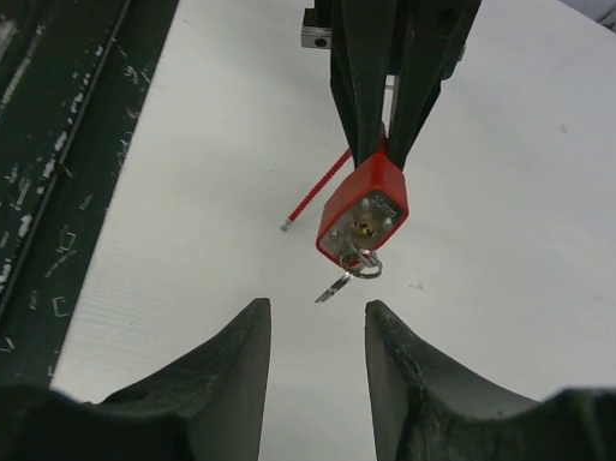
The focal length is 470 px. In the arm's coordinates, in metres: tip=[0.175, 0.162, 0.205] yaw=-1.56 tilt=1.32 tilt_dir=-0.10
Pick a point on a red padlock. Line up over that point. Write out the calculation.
Red padlock: pixel (366, 209)
Going straight down, the gripper lands at: (201, 393)
Gap right in the image ≈ 0.012 m
Gap up in the image ≈ 0.033 m
Image right, in the arm's axes = (cos(yaw), sin(yaw)) = (cos(-1.56), sin(-1.56)) = (0.011, -1.000)
Image up, in the arm's axes = (-sin(yaw), cos(yaw)) = (1.000, 0.011)
Move = gap right · image right + gap up · image up = 0.012 · (0.011, -1.000) + 0.033 · (1.000, 0.011) = (0.033, -0.012) m
Target = tip + move = (0.175, 0.162) + (0.033, -0.012) = (0.208, 0.150) m
Distance to move = √(0.033² + (-0.012)²) = 0.035 m
Lined up already (within 0.02 m)? 0.035 ≥ 0.02, so no
